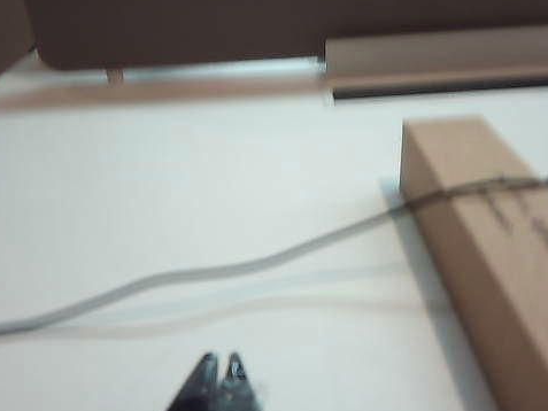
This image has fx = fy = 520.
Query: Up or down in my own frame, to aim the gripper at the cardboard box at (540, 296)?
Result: down
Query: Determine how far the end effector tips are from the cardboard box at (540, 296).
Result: 8.3 inches
